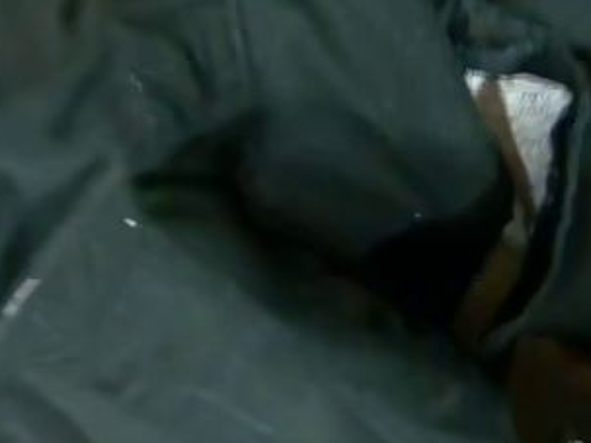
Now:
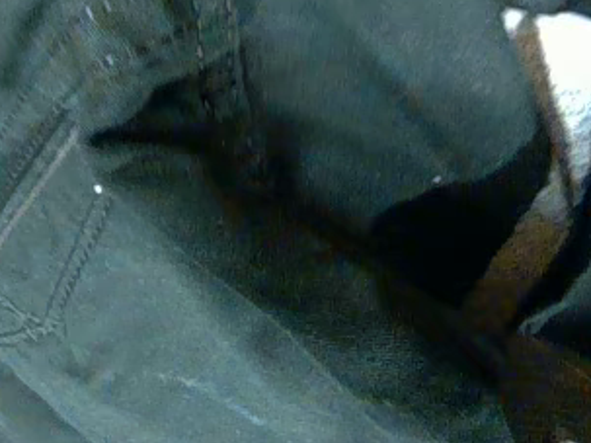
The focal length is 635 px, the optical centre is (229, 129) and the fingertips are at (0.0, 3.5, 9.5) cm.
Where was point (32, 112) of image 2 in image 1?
[81, 161]
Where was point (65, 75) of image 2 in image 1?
[112, 131]
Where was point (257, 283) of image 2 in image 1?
[267, 301]
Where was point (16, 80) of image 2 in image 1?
[69, 135]
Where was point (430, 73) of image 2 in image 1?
[406, 128]
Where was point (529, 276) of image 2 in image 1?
[497, 295]
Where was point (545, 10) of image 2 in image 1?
[504, 75]
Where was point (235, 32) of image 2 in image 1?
[248, 96]
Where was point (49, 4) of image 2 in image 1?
[102, 76]
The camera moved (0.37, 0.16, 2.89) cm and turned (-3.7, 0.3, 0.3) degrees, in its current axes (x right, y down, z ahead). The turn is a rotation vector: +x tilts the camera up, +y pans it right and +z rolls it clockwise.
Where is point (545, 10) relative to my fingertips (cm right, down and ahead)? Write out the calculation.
Same point in image 1: (504, 75)
Lens distortion: small
With the camera's turn undone = (504, 75) rotated by (3.7, -0.3, -0.3) degrees = (502, 32)
Shift in x = 502 − 545 = -43 px
Pixels from centre = 502 − 229 = 273 px
Depth = (focal length × move right − pixels from centre × move ahead) ÷ shift = (635 × 0.37 − 273 × 2.89) ÷ (-43) = (234.95 − 788.97) ÷ (-43) = -554.02 ÷ (-43) = 12.9 cm
Right of the camera = (x − centre x) × depth ÷ focal length = (545 − 229) × 12.9 ÷ 635 = 6.4 cm
Down from the camera = (y − centre y) × depth ÷ focal length = (10 − 129) × 12.9 ÷ 635 = -2.4 cm
From the fingertips = (right, down, depth) − fingertips = (6.4, -2.4, 12.9) − (0.0, 3.5, 9.5) = (6.4, -5.9, 3.4) cm
If I closed now, would that point be between the fingertips? no
